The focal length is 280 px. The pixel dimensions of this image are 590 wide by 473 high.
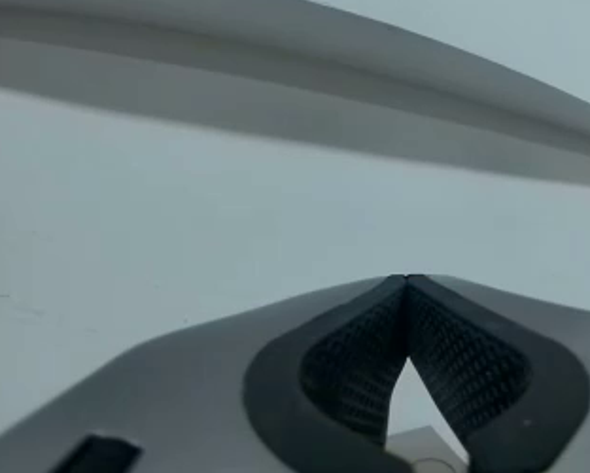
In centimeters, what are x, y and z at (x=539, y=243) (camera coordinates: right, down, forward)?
(57.3, 5.9, 54.1)

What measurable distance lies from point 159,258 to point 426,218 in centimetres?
46.1

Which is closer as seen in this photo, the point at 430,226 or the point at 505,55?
the point at 505,55

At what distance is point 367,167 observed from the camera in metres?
0.488

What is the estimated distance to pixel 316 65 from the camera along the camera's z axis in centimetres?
45.7

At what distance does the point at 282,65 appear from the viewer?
1.492ft

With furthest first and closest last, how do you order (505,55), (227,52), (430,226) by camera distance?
(430,226), (227,52), (505,55)

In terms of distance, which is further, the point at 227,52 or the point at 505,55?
the point at 227,52

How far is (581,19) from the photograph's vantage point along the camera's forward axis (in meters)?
0.314

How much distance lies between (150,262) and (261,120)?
0.288 metres

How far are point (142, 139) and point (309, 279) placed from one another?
0.350 metres

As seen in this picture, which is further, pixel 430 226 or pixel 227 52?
pixel 430 226

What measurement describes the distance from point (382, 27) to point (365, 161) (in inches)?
9.28

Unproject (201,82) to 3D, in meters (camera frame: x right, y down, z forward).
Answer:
(-0.172, -0.242, 0.453)

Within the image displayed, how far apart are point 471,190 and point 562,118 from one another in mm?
339

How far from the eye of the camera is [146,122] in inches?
17.99

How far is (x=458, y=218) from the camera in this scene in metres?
0.512

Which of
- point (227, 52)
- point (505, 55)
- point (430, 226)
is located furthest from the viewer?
point (430, 226)

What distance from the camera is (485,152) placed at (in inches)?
19.77

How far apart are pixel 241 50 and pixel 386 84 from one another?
0.279 meters

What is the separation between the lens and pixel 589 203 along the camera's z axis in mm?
550

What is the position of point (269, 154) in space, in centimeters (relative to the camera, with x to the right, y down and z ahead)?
(-4.6, -13.2, 47.5)

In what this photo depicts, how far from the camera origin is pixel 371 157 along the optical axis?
0.486m
